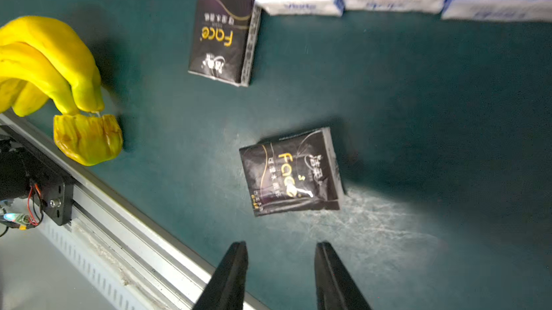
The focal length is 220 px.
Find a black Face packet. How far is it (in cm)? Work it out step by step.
Position in the image: (291, 168)
Edges: (248, 187), (337, 167)
Size in pixels = sqrt((337 - 248)^2 + (187 - 167)^2) = 91 px
Real size ≈ 6.3 cm
Distance = focal length * real size / size in pixels = 220 * 6.3 / 91 = 15.2 cm
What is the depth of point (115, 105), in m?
0.246
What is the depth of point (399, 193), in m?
0.142
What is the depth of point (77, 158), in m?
0.207
